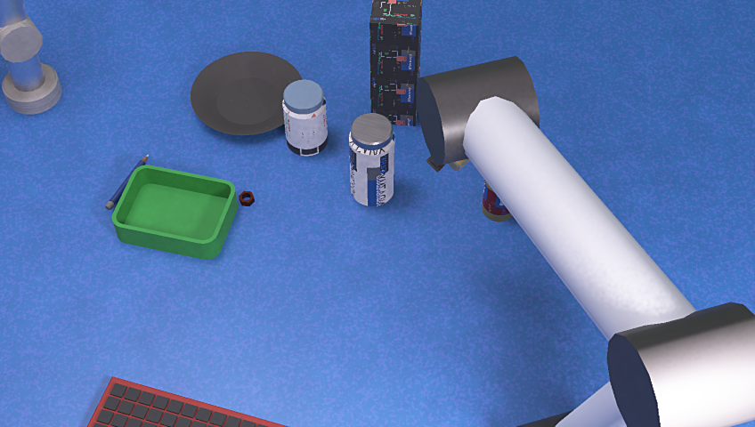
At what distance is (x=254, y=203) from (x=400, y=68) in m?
0.280

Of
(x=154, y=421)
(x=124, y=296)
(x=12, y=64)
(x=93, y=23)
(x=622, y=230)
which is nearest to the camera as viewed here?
(x=622, y=230)

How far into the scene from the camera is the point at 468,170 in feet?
5.426

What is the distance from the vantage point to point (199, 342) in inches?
58.38

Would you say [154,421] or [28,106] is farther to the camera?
[28,106]

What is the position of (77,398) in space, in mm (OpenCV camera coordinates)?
(-375, 231, 1436)

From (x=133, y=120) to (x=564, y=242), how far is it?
2.990 ft

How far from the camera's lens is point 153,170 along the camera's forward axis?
1611mm

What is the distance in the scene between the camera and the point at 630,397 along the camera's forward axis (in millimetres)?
898

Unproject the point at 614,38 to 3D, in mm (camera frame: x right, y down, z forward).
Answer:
(375, -276, 1814)

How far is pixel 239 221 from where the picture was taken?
63.02 inches

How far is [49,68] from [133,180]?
0.265 meters

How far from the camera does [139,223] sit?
1595 millimetres

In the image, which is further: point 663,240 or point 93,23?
point 93,23

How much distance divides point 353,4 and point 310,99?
1.073 ft

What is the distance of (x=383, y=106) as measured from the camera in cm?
167.6

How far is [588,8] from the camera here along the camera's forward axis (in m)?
1.855
